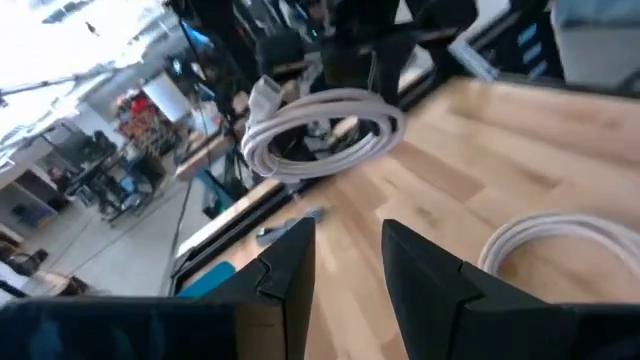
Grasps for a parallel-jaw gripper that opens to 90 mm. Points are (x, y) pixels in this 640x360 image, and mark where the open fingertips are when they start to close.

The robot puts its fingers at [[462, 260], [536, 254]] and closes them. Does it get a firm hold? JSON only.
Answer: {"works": true}

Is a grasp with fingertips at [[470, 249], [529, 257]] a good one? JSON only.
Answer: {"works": true}

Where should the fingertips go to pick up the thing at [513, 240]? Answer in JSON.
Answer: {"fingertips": [[485, 224], [527, 270]]}

